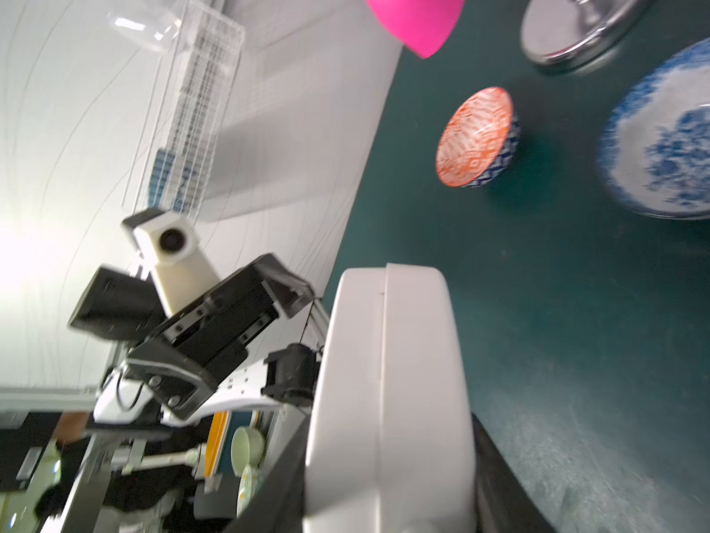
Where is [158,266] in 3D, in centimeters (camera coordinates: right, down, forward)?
(-15.5, -0.1, 25.4)

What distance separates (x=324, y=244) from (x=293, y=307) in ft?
1.673

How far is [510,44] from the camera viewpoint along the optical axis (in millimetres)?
419

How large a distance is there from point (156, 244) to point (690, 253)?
404 mm

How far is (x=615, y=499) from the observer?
0.690ft

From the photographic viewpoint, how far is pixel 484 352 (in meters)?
0.335

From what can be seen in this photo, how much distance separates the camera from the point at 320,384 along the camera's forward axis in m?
0.082

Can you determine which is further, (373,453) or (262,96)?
(262,96)

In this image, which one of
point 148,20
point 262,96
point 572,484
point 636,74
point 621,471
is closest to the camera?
point 621,471

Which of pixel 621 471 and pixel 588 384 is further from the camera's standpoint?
pixel 588 384

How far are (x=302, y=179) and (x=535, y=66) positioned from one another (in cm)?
52.2

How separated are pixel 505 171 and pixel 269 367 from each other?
0.436 m

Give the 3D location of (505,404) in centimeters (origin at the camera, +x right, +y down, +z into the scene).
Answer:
(15.5, 13.1, 29.8)

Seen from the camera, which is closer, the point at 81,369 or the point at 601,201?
the point at 601,201

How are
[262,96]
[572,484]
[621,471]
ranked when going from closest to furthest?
[621,471]
[572,484]
[262,96]

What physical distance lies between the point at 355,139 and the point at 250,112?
248 mm

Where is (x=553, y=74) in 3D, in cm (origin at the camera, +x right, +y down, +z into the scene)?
(24.1, -21.7, 34.4)

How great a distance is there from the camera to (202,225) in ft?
2.297

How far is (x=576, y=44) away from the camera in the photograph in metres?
0.303

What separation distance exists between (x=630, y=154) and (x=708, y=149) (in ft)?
0.152

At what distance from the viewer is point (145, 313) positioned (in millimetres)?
284

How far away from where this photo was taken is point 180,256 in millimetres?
258

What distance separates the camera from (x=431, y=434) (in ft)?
0.232
